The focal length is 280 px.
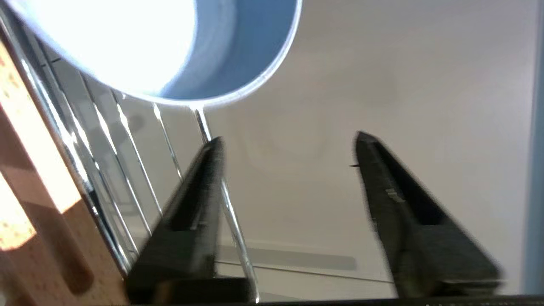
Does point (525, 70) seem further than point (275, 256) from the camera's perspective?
No

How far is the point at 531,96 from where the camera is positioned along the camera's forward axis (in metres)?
0.19

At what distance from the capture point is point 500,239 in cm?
24.1

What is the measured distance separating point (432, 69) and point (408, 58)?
20mm

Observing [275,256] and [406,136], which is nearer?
[406,136]

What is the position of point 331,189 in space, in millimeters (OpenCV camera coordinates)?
(62, 35, 278)

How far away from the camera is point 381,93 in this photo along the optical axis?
0.22m

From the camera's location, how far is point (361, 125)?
239 millimetres

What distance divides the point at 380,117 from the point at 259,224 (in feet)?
0.62

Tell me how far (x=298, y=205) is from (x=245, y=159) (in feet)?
0.25

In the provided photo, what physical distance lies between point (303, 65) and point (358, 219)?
0.540ft

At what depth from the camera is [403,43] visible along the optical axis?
0.20 meters

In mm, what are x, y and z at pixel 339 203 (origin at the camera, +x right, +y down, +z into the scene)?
(71, 50, 283)

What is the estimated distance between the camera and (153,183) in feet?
1.18

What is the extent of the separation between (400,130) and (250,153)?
0.14 meters

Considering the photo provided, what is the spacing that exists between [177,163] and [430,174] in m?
0.27

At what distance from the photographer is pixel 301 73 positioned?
0.771 ft

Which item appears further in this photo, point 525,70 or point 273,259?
point 273,259

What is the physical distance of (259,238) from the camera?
1.132 feet

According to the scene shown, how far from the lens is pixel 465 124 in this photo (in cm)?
21.1

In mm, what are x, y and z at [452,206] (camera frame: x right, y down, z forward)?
(164, 46, 243)
